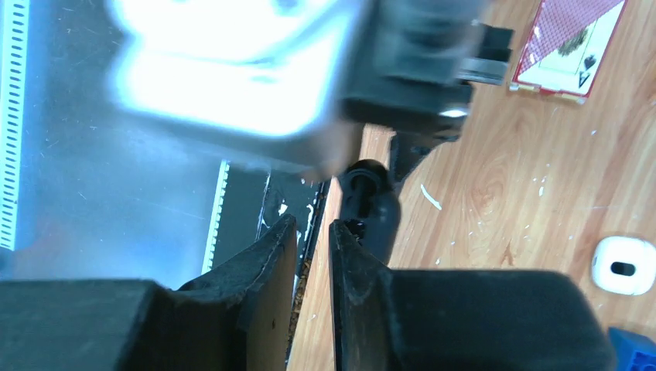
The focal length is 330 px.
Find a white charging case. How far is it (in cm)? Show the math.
Location: (625, 254)
Edge pixels: (620, 293), (629, 237)
Apparent size = √((629 − 620)² + (293 − 237)²) = 57 px
Actual size ≈ 5.2 cm
Distance from the camera = focal length × actual size ÷ apparent size = 330 × 5.2 ÷ 57 = 30.1 cm
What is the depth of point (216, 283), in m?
0.08
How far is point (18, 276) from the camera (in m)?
0.54
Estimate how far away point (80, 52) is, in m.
0.45
